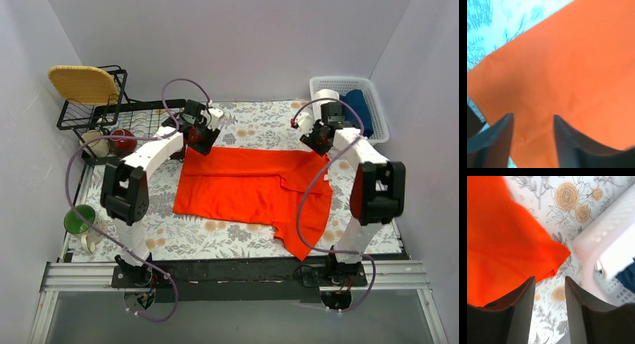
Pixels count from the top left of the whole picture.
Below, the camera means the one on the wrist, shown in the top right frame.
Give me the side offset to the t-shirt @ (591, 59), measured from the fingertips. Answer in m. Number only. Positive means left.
-0.081

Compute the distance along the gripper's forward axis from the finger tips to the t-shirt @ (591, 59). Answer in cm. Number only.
10.7

